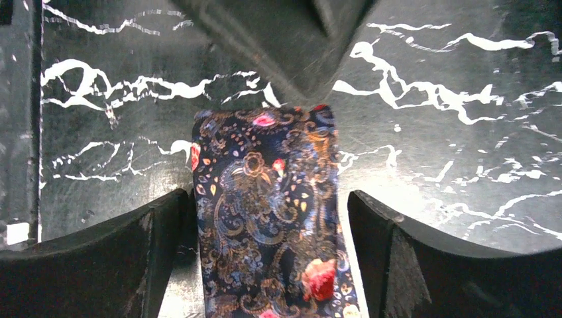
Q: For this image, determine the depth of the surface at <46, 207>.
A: ~6.0 inches.
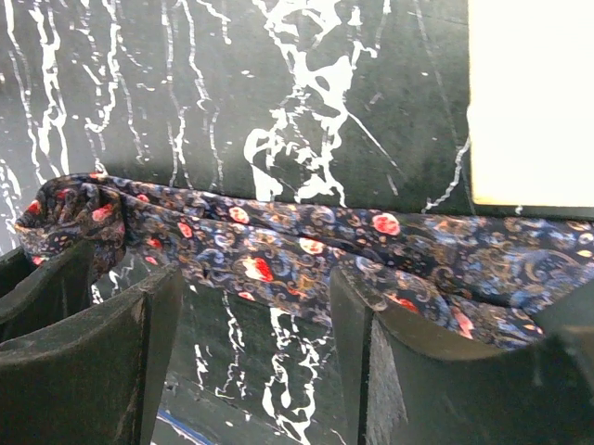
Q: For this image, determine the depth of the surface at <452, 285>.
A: ~7.2 inches.
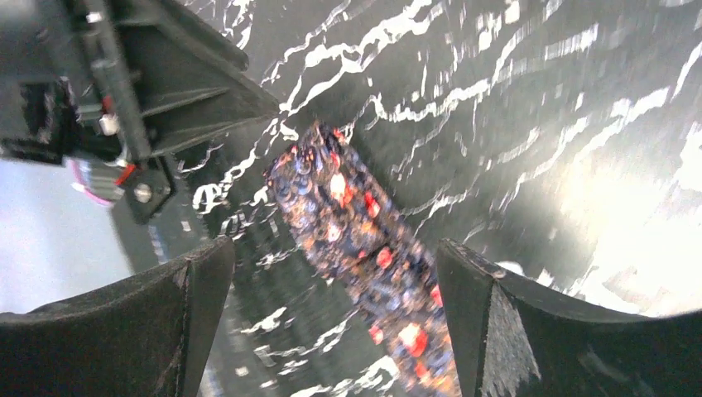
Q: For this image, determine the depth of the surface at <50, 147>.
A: ~12.4 inches.
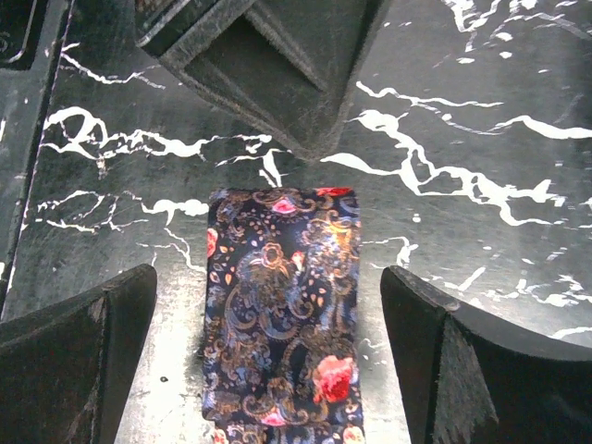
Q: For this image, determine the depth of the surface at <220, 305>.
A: ~6.1 inches.
